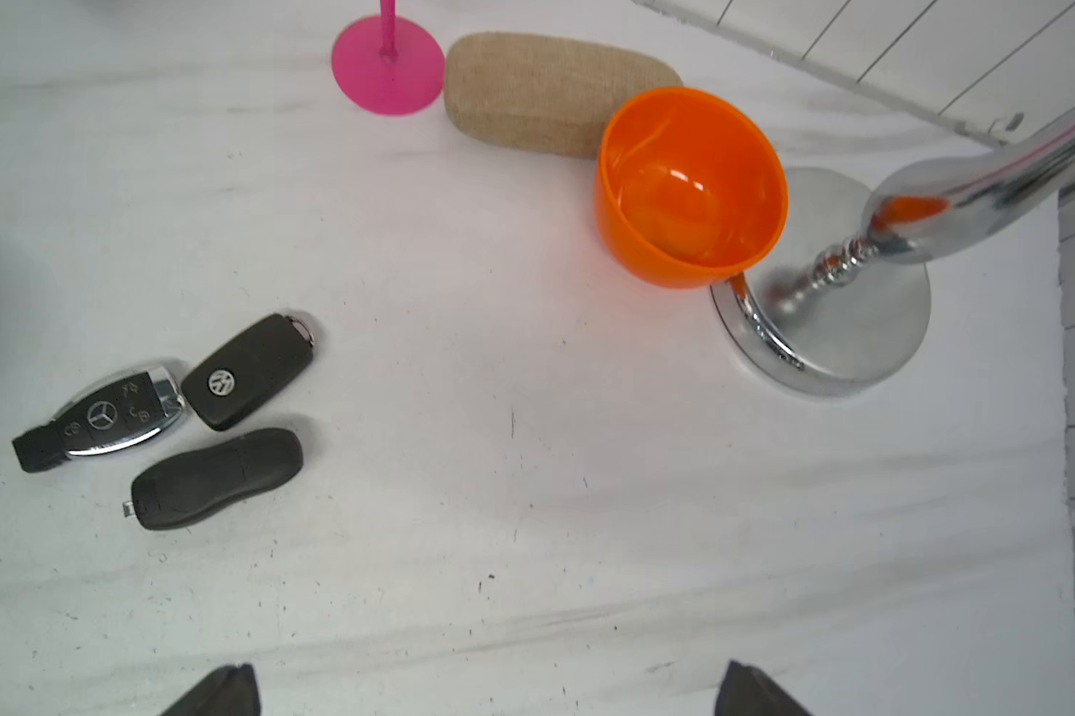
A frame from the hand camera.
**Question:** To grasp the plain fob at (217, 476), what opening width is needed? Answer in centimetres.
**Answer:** 3.2 centimetres

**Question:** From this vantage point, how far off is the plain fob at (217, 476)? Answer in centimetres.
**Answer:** 26.8 centimetres

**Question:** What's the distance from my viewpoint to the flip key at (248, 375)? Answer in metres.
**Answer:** 0.287 metres

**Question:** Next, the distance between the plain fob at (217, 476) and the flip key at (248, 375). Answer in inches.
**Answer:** 2.2 inches

